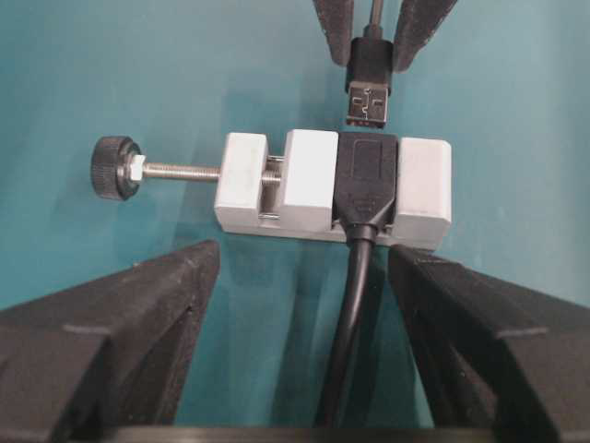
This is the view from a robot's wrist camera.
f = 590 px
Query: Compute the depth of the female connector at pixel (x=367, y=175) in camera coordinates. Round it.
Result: The female connector at pixel (x=367, y=175) sits 0.16 m from the camera.
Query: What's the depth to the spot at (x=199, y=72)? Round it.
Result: The estimated depth of the spot at (x=199, y=72) from the camera is 0.20 m.
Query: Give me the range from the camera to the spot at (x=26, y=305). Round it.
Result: By my estimate, the spot at (x=26, y=305) is 0.10 m from the camera.
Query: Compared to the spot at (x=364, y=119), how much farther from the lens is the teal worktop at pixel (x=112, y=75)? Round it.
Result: Along the optical axis, the teal worktop at pixel (x=112, y=75) lies beyond the spot at (x=364, y=119) by 0.04 m.
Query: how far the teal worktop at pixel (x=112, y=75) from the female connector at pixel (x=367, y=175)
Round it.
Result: The segment joining the teal worktop at pixel (x=112, y=75) and the female connector at pixel (x=367, y=175) has a length of 0.10 m.
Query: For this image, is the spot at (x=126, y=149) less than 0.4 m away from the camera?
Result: yes
